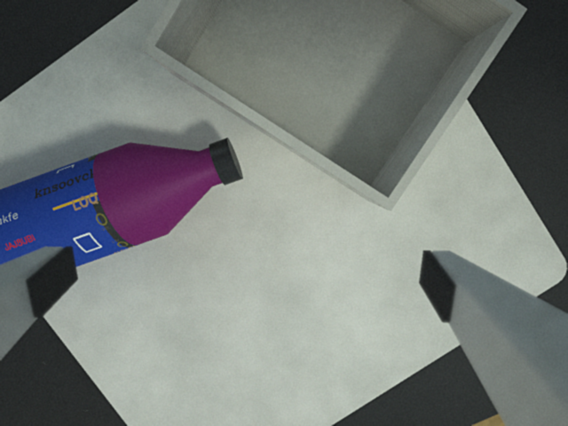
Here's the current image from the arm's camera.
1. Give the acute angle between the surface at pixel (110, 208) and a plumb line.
82 deg
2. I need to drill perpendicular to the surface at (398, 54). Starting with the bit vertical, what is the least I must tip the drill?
0 deg
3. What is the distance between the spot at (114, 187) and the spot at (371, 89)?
19cm
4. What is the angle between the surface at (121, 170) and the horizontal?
27 deg
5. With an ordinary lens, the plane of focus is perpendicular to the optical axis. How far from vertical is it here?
83 deg
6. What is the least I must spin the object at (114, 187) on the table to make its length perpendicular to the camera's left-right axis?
70 deg
